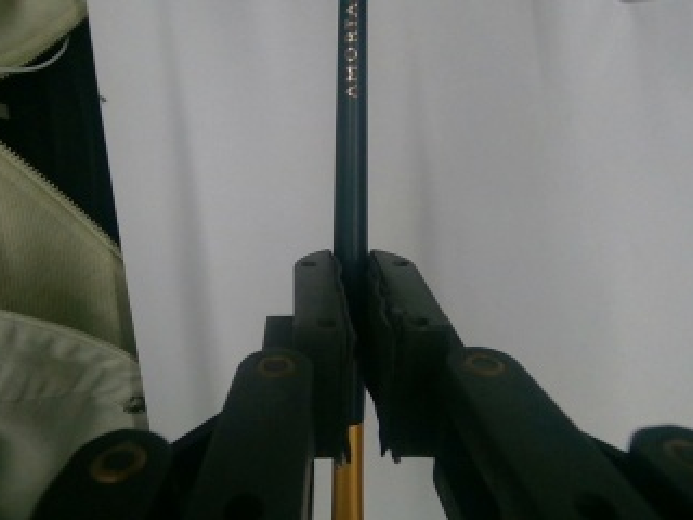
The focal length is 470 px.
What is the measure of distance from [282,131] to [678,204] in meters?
0.196

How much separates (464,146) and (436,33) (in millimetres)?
55

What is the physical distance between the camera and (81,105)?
24.1 cm

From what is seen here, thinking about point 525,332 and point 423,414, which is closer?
point 423,414

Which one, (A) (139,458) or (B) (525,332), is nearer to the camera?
(A) (139,458)

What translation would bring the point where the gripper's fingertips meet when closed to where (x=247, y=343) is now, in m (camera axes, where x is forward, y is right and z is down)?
(0.113, -0.048, 0.034)

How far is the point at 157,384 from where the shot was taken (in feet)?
0.729

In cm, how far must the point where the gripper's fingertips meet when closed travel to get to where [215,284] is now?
12.7

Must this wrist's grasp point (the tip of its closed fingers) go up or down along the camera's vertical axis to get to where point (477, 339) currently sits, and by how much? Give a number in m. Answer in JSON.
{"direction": "down", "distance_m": 0.032}

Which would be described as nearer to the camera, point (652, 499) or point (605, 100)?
point (652, 499)

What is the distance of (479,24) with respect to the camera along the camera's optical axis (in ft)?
0.747

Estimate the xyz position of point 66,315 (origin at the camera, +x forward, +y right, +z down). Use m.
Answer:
(0.242, -0.151, 0.030)

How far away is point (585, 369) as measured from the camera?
243mm

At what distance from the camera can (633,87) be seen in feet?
0.775

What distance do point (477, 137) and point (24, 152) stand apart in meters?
0.227

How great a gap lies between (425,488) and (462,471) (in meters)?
0.193

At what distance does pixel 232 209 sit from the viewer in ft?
0.727

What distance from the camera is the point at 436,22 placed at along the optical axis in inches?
8.89

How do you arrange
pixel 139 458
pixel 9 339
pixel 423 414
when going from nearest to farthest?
pixel 139 458
pixel 423 414
pixel 9 339

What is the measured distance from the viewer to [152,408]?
0.223m

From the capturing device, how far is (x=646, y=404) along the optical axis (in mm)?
246

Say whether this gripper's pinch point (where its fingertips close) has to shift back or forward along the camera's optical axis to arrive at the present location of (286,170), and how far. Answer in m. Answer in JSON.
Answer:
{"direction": "forward", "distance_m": 0.110}

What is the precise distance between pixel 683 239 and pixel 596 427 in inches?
4.03

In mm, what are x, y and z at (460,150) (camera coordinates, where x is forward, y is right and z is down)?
(230, 54, -52)

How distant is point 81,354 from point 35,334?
0.084ft

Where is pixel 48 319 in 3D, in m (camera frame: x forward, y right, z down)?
(0.237, -0.158, 0.032)

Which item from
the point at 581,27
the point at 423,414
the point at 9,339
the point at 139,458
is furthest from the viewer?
the point at 581,27
